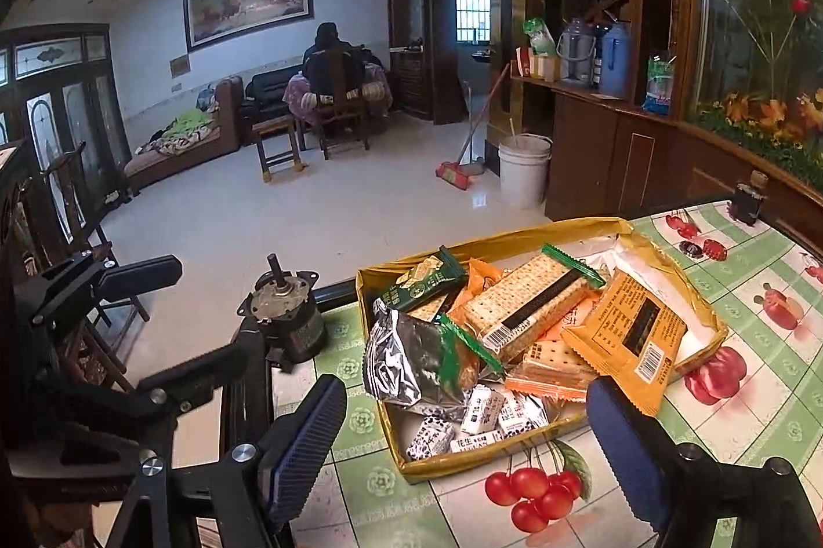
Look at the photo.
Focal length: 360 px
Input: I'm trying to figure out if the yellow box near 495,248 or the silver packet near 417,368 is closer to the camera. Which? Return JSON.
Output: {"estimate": "silver packet"}
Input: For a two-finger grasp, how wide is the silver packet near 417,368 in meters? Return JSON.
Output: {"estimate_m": 0.075}
